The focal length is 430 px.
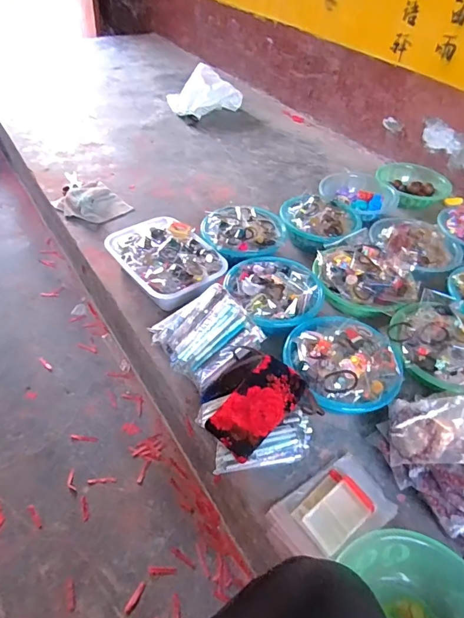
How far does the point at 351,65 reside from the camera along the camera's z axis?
1.748m

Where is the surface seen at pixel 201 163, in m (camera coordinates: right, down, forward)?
(-0.112, -0.528, 1.565)

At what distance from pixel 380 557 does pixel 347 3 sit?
184.8cm

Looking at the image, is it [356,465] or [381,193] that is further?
[381,193]

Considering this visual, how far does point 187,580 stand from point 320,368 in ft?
1.508

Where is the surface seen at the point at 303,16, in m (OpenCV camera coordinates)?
(0.309, -1.265, 1.857)

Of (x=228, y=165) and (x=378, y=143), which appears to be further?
(x=378, y=143)

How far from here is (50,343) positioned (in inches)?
45.92

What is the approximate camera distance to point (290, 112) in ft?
6.684

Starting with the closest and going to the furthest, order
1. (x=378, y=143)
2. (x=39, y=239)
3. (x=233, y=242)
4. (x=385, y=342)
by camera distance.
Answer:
(x=385, y=342) → (x=233, y=242) → (x=39, y=239) → (x=378, y=143)

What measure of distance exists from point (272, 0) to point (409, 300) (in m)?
1.758

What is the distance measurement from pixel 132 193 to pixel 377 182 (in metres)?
0.796

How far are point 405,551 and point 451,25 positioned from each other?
148.5 centimetres

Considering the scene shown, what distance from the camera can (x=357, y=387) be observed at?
784 mm

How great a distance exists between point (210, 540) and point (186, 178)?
113.2cm

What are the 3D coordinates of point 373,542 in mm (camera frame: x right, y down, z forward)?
(206, 340, 625)

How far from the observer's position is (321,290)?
977mm

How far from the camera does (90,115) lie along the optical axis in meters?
1.837

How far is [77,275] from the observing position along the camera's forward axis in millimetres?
1296

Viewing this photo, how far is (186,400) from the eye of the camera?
0.859 metres

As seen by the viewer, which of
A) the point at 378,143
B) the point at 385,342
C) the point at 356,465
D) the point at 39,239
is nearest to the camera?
the point at 356,465

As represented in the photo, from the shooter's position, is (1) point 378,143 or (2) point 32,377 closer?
(2) point 32,377

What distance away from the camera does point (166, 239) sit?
1.074 metres
